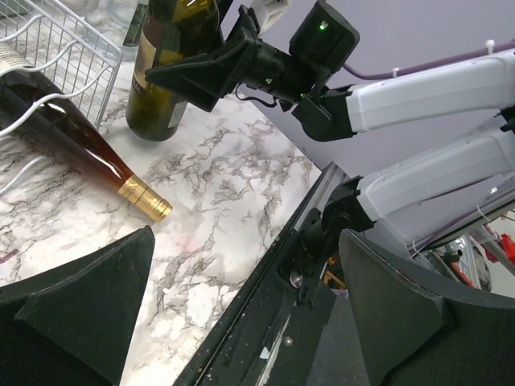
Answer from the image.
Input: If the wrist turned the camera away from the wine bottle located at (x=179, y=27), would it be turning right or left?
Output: Right.
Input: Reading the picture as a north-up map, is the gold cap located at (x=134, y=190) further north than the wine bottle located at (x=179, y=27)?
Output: No.
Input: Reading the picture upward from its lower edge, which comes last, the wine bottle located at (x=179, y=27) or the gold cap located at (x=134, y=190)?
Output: The wine bottle.
